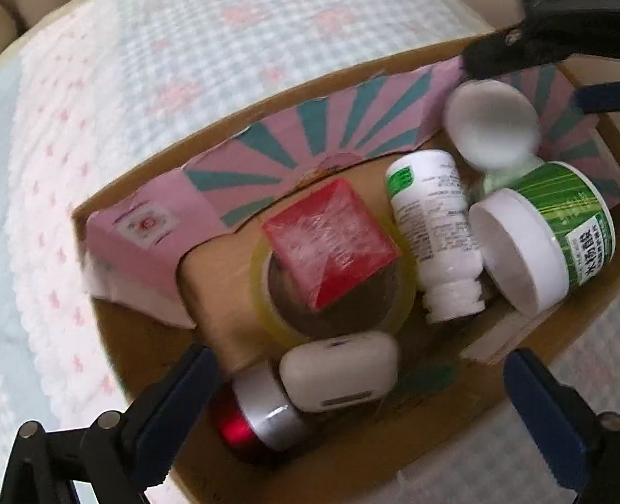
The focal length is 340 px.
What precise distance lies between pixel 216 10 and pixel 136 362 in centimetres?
39.9

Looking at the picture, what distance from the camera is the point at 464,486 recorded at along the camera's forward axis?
6.68 inches

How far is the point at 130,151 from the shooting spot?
0.276m

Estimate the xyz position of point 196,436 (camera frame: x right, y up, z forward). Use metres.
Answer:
(-0.058, -0.087, 0.141)

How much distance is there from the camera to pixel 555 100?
0.174 meters

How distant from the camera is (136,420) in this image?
73mm

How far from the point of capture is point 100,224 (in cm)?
15.4

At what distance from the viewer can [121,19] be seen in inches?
14.07

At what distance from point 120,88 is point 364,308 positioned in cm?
34.4

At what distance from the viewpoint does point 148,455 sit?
6.8 cm

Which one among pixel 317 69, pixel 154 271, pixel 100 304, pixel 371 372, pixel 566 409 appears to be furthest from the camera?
pixel 317 69

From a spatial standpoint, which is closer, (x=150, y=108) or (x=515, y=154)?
(x=515, y=154)

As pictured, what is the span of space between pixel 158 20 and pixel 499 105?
16.75 inches

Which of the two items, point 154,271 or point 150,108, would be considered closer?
point 154,271

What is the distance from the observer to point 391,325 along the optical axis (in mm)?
189

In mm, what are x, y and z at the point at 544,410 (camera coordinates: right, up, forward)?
(62, -44, 69)

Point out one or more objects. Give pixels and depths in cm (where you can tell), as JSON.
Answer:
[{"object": "checked cloth", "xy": [168, 51], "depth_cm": 31.7}, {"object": "blurred frosted jar", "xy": [492, 123], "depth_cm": 17.2}, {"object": "tape roll", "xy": [362, 311], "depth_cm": 19.5}, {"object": "cardboard box", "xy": [473, 411]}]

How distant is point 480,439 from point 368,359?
110mm
